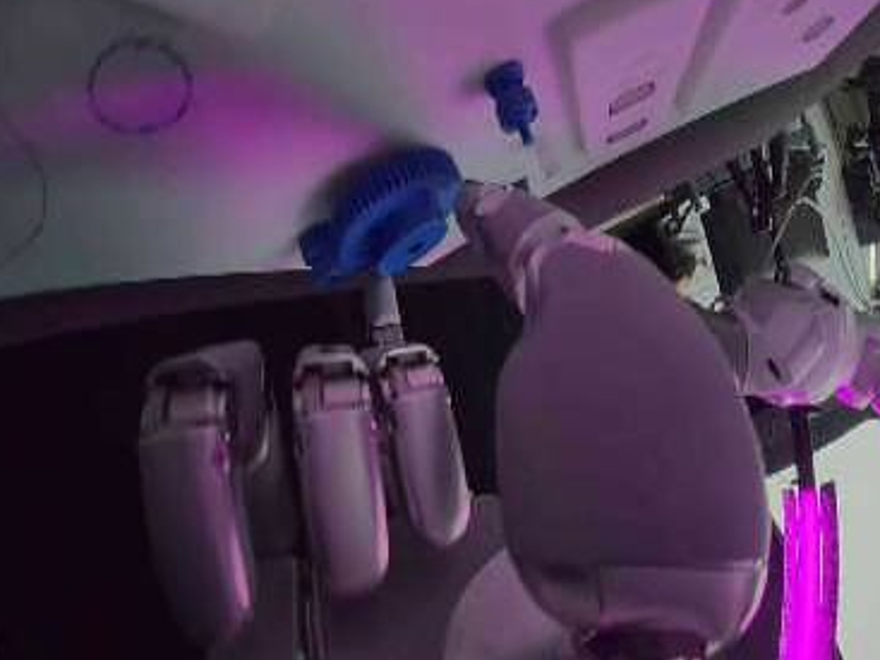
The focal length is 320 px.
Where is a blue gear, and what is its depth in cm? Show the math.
Location: (394, 212)
Endpoints: (317, 275), (454, 166)
Apparent span = sqrt((454 - 317)^2 + (275 - 166)^2) = 175 px
Physical span ≈ 7.2 cm
Depth = focal length * physical span / apparent span = 320 * 7.2 / 175 = 13.2 cm
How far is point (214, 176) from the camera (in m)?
0.075
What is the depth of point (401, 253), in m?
0.132
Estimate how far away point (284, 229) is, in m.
0.123
